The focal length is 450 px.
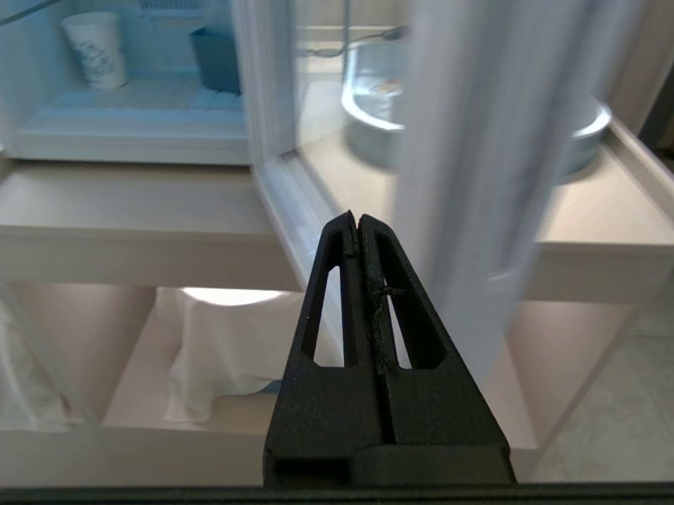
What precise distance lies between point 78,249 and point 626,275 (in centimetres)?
63.4

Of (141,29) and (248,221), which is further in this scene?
(141,29)

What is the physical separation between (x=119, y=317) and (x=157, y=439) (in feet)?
0.82

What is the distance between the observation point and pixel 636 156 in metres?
0.57

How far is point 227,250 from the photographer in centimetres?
51.1

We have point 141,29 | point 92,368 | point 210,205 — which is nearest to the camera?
point 210,205

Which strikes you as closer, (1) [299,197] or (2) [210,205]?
(1) [299,197]

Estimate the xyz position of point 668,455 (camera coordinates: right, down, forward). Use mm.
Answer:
(920, 566, 1288)

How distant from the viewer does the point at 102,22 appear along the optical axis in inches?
23.61

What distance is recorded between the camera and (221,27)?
1.925 feet

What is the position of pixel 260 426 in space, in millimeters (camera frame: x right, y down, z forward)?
(-144, 326, 842)

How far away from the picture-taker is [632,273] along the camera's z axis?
0.53 metres

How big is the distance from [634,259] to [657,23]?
0.75 m

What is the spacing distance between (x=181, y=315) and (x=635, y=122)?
1.13m

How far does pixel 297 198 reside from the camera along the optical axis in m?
0.44

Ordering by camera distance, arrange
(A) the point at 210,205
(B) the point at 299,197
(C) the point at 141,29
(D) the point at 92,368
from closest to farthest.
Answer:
1. (B) the point at 299,197
2. (A) the point at 210,205
3. (C) the point at 141,29
4. (D) the point at 92,368

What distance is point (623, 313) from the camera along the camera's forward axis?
0.60 m

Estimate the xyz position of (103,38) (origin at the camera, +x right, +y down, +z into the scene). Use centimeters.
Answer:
(-31.7, -29.0, 59.8)

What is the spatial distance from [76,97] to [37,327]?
34.3 centimetres

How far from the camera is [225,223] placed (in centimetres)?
50.3

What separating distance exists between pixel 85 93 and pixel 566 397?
0.86 meters

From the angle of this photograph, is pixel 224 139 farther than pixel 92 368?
No

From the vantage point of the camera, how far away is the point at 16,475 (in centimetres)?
100.3
